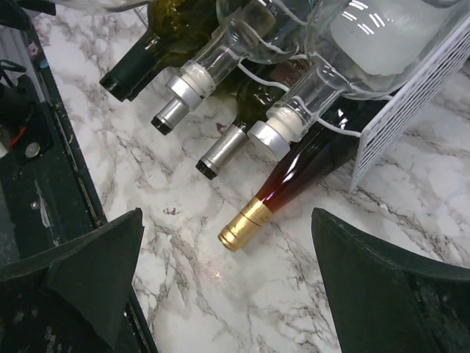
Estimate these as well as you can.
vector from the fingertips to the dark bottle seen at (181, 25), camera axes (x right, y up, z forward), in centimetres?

[-4.9, 17.0, 13.1]

